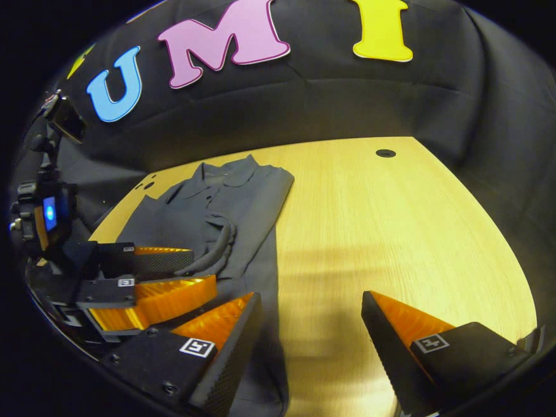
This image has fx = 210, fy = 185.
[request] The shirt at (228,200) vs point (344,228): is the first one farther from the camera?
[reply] yes
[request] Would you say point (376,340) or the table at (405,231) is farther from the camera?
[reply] the table at (405,231)
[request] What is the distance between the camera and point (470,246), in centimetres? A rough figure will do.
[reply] 19 centimetres
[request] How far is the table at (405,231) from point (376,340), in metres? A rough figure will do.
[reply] 0.22 metres
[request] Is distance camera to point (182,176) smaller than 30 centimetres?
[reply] no
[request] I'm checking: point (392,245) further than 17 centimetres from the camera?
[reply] yes
